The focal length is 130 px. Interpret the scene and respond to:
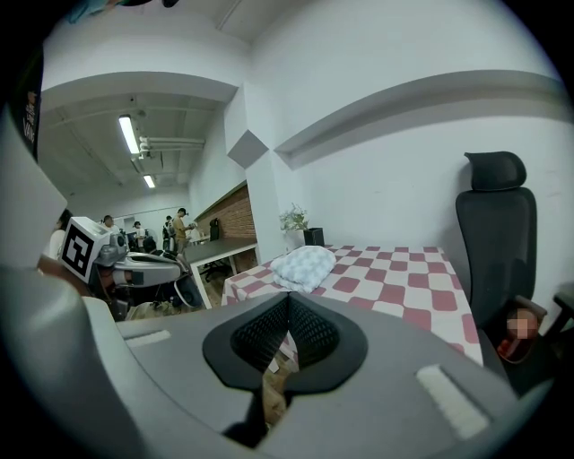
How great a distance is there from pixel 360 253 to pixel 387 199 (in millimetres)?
317

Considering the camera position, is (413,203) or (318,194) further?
(318,194)

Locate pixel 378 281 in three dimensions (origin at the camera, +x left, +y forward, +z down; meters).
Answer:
(-0.281, 0.358, 0.172)

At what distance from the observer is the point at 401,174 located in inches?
20.76

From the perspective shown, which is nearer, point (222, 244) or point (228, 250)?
point (228, 250)

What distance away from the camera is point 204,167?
2.50 metres

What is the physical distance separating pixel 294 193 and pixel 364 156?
1.806 ft

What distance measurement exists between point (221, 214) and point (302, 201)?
2.04 meters

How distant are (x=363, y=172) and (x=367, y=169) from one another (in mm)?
25

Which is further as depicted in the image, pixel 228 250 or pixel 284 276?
pixel 228 250

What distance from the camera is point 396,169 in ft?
1.76

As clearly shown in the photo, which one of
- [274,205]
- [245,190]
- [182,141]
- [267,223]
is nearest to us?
[274,205]

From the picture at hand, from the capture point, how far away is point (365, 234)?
0.72 meters

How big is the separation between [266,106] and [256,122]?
219mm

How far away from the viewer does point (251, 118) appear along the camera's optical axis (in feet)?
2.58

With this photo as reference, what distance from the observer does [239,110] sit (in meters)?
0.82

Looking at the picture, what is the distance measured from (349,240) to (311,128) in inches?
28.22

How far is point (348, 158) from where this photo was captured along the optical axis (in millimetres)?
703

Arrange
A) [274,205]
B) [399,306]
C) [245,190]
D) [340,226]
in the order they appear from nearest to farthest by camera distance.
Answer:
1. [399,306]
2. [340,226]
3. [274,205]
4. [245,190]

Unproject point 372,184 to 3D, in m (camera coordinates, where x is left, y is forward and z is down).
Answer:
(-0.452, 0.642, -0.223)

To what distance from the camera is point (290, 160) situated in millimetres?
1005

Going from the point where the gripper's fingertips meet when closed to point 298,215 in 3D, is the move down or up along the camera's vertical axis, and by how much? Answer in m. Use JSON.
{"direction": "up", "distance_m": 0.111}

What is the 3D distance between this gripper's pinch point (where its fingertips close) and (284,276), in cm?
34.3

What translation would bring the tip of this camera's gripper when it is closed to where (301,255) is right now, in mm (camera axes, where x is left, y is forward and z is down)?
(-57, 390, 57)

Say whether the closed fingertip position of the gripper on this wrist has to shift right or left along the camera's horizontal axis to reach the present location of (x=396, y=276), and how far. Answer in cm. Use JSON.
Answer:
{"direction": "right", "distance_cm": 35.3}

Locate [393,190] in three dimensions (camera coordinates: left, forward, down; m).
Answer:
(-0.530, 0.573, -0.178)

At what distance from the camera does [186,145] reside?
7.098ft
